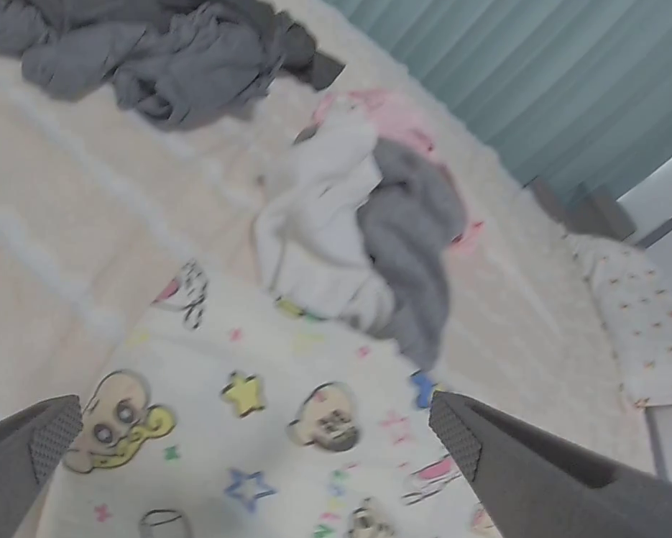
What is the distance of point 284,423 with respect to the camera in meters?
0.187

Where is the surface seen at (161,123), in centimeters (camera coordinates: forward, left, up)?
(27.4, 14.4, 12.2)

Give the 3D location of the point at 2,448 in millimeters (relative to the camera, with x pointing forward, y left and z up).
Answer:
(53, 64, -39)

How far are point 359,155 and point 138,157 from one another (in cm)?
17.8

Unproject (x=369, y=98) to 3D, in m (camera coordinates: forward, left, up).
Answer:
(0.460, -0.049, 0.219)

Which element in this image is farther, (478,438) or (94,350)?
(94,350)

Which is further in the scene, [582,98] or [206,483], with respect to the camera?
[582,98]

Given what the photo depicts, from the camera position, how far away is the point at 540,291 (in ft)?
2.426

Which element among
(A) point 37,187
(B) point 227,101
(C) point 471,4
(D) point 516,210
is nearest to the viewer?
(A) point 37,187

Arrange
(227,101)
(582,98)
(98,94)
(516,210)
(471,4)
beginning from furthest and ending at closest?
(582,98)
(471,4)
(516,210)
(227,101)
(98,94)

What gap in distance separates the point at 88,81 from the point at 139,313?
188mm

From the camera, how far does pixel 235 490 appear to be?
161mm

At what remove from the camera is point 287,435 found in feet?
0.609

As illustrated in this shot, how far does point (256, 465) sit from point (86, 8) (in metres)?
0.345

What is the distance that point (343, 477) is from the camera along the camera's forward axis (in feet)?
0.643

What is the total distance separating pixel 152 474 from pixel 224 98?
0.296 meters

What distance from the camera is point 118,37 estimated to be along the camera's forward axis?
0.749 feet

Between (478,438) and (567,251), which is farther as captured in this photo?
(567,251)

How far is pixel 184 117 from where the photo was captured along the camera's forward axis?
27.0 cm

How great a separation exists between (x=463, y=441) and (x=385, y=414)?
150mm

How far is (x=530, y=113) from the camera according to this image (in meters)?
1.408

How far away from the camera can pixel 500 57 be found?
126.9cm

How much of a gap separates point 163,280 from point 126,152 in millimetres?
108
